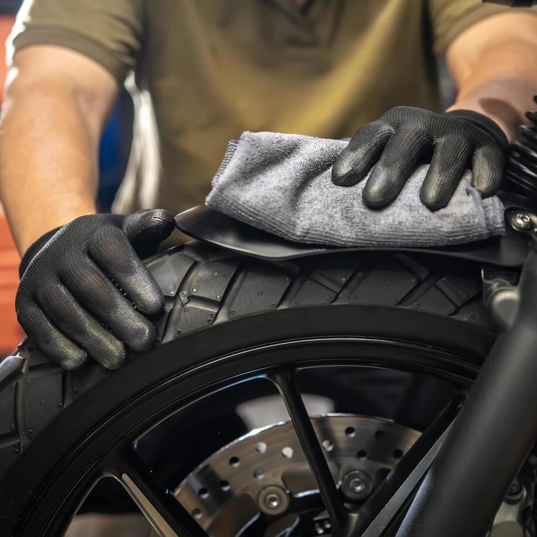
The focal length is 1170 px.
depth at the gray microfiber cloth at column 333, row 210: 95.8 cm
camera range to the point at column 82, row 391: 97.8 cm
the gray microfiber cloth at column 333, row 210 to the black work glove at column 416, row 149 dist: 9.2 cm
the point at column 133, row 288 camera range: 98.3 cm
the black work glove at column 416, row 149 z-depth: 98.7 cm
camera range to the point at column 317, row 153: 98.7 cm
